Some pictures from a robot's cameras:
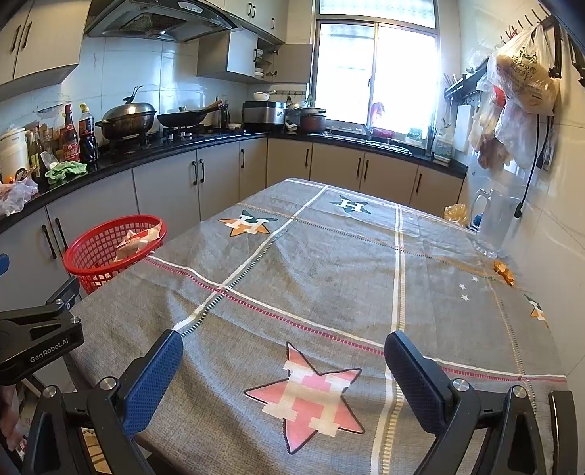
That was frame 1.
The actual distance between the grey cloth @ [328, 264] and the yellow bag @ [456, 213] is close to 905 mm.
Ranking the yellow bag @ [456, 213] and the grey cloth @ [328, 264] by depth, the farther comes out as the yellow bag.
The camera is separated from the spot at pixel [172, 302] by 241 mm.
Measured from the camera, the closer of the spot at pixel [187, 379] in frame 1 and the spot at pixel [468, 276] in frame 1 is the spot at pixel [187, 379] in frame 1.
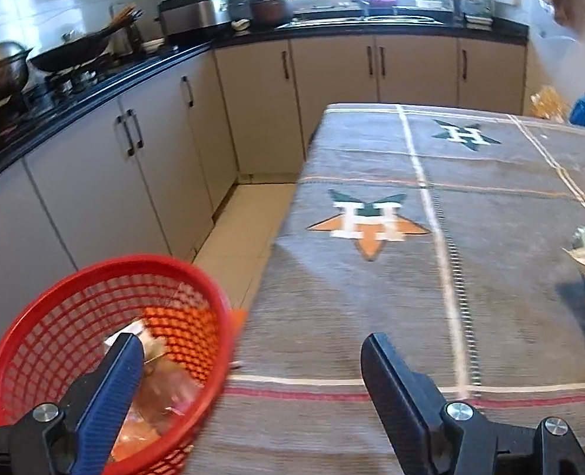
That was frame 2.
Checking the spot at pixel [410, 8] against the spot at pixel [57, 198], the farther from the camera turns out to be the spot at pixel [410, 8].
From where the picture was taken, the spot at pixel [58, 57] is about 919 mm away.
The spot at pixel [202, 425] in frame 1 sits 131 mm from the camera.
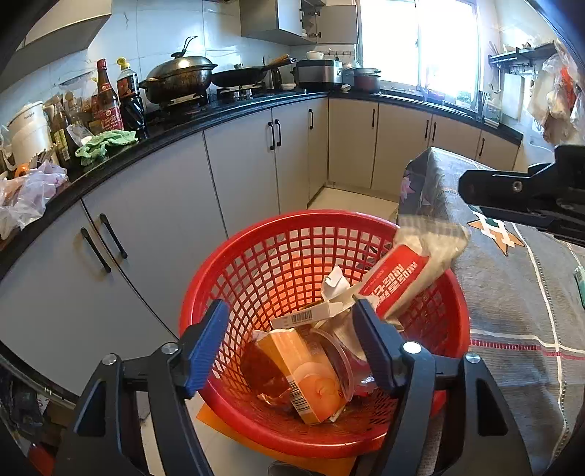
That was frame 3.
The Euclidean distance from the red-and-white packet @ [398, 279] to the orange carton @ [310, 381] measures 123 mm.
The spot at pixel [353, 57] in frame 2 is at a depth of 1411 mm.
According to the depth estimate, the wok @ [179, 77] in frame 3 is 580 mm from the camera.
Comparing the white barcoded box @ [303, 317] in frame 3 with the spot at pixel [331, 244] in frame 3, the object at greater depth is the spot at pixel [331, 244] in frame 3.
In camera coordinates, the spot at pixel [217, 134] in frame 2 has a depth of 1586 mm.
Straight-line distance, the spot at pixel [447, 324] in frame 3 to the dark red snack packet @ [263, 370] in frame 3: 162 mm.
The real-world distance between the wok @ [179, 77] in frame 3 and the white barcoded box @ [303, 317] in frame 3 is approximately 882 mm.
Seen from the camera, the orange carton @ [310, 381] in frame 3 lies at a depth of 181 mm.
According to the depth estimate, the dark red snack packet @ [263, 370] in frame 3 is 185 mm from the camera.
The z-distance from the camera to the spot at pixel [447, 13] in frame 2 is 1566 mm.
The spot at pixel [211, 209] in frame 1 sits 1371 mm from the camera.
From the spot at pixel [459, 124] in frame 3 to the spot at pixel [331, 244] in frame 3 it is 1506 mm.
